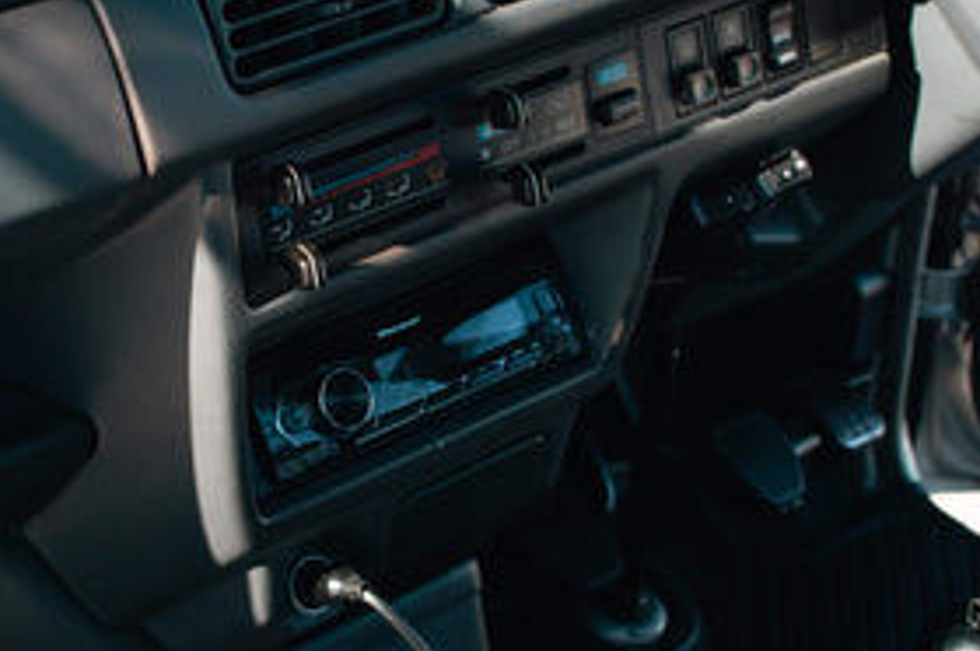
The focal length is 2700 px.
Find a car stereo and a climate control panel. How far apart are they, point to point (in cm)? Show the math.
Car stereo: pixel (404, 369), depth ≈ 145.5 cm
Climate control panel: pixel (544, 120), depth ≈ 140.0 cm
Offset in the image plane ≈ 14.7 cm
Depth offset = 145.5 − 140.0 = 5.5 cm
Straight-line distance = √(offset in the image plane² + depth offset²) = √(14.7² + 5.5²) = 15.7 cm
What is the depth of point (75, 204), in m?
1.245
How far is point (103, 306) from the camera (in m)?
1.345
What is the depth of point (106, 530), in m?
1.425
